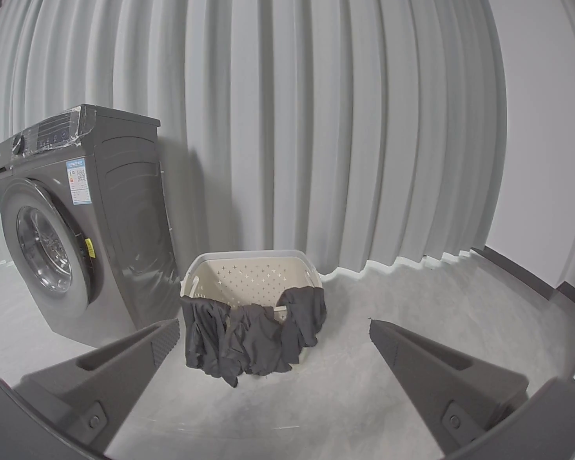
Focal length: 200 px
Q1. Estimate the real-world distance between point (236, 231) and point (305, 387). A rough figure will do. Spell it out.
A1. seventy-seven centimetres

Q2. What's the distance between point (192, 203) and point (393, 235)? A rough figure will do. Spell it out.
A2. one hundred fourteen centimetres

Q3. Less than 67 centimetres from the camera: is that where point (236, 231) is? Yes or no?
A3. no

